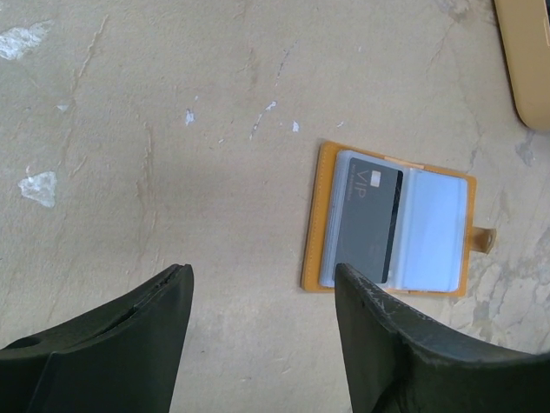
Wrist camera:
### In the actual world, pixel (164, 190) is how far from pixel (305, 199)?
Measured point to point, pixel (164, 190) and pixel (305, 199) are 94 mm apart.

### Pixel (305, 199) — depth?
The range from the camera to pixel (305, 199) is 255 mm.

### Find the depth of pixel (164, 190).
Relative to the camera, pixel (164, 190) sits at a depth of 212 mm.

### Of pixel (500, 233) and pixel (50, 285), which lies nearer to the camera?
Looking at pixel (500, 233) and pixel (50, 285), the camera sits closer to pixel (50, 285).

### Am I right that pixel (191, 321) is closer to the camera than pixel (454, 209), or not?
Yes

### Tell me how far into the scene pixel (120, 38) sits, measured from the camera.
Along the camera's viewing axis, pixel (120, 38) is 199 mm out.

